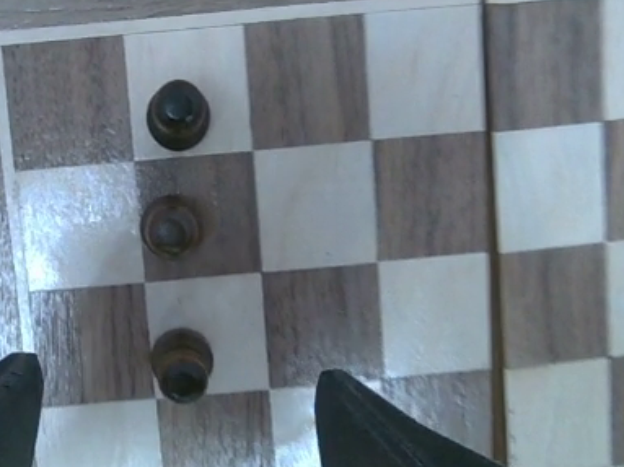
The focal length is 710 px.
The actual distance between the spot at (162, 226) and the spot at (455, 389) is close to 9.1 cm.
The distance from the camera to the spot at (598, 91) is 19.5 cm.
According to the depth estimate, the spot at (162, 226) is 15.2 cm from the camera.
